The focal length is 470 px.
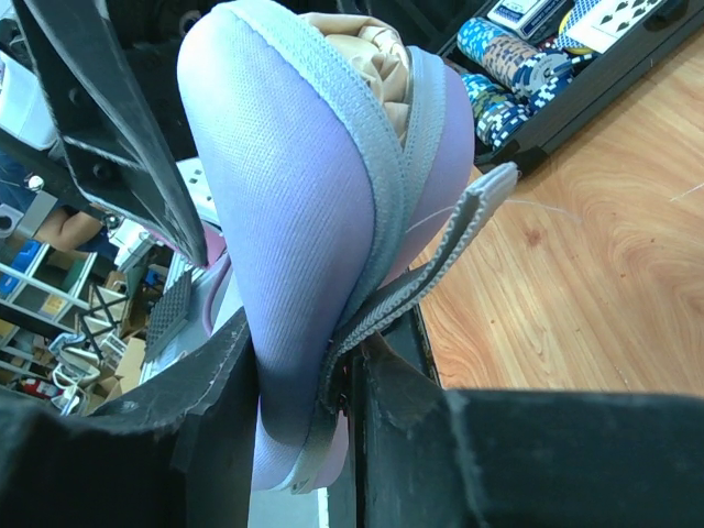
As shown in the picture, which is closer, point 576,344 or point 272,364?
point 272,364

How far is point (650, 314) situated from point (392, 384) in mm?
271

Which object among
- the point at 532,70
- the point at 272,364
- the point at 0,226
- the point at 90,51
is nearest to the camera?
the point at 272,364

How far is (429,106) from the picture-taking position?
0.329ft

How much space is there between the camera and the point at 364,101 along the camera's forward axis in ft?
0.28

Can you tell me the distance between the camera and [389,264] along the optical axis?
3.84 inches

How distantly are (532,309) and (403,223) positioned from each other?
0.951 feet

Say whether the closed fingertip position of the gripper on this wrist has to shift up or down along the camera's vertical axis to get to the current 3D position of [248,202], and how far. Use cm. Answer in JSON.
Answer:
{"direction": "up", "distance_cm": 2.9}

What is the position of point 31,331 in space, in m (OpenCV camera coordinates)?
(-2.853, 0.602, 4.008)

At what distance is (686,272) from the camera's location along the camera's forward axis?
0.29 m

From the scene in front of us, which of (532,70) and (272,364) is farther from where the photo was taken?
(532,70)

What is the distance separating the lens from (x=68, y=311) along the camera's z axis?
4020 mm

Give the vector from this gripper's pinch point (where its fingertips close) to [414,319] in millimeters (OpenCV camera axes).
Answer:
(71, 33, 286)

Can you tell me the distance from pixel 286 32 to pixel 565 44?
405mm

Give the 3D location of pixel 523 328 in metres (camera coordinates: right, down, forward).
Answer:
(0.124, 0.047, 0.352)

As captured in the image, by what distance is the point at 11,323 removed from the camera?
157.26 inches

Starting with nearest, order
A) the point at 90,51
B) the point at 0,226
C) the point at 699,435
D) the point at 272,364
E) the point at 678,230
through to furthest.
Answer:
the point at 699,435 < the point at 272,364 < the point at 90,51 < the point at 678,230 < the point at 0,226

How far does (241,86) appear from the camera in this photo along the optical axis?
0.08m

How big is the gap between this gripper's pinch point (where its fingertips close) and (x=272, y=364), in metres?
0.04

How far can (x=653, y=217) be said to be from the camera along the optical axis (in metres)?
0.32

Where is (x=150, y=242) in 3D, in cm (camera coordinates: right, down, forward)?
(-58.4, -6.2, 132.8)

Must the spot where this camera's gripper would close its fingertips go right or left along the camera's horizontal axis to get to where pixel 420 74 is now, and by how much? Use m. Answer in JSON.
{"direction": "right", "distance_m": 0.030}

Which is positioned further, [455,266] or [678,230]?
[455,266]

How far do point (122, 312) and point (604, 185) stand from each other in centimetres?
341.2

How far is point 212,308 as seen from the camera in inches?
30.53

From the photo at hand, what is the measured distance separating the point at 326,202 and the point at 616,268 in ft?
0.98

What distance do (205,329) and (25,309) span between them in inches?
163.39
